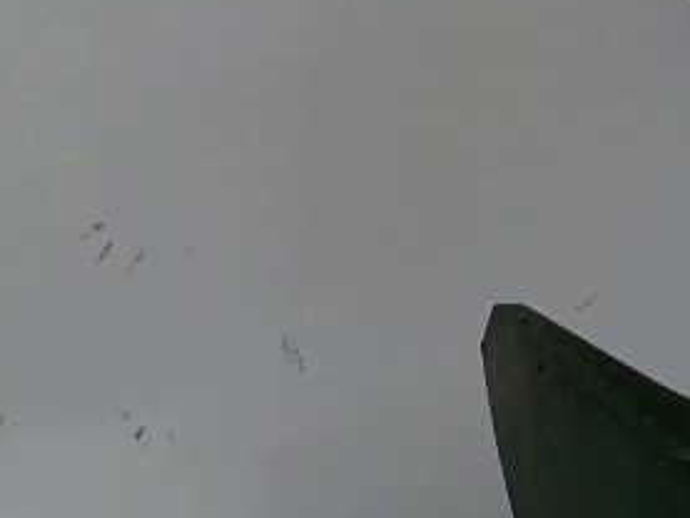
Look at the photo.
### Looking at this photo, is the surface at (272, 491) farther from the camera than the surface at (501, 6)?
No

### So how far away from us is the surface at (616, 374) in this picture? Report lengths in inches. Leave out the unit.
4.6

### The surface at (419, 447) or the surface at (609, 23), farther from camera?
surface at (609, 23)

### The surface at (207, 58) is how far from the camera? Report lengths in inches. Leave out the unit.
17.1

### Check whether the distance from the camera to the surface at (611, 334) is below 10 inches.
No

### Estimate the distance that separates the surface at (609, 23) and the surface at (611, 334). Report lengths in inches. Leave out the unit.
5.8

